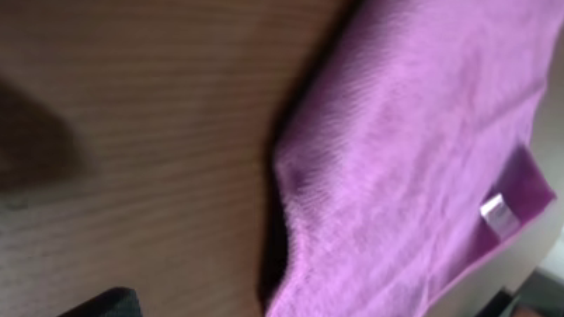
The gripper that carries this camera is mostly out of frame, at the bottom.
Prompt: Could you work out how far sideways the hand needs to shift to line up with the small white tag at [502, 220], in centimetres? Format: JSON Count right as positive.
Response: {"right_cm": 12.8}

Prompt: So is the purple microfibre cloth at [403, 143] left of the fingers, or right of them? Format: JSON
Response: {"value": "right"}

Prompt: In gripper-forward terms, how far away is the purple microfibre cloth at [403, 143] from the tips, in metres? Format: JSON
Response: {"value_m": 0.132}

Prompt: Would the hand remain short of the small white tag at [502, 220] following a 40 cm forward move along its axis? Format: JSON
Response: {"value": false}

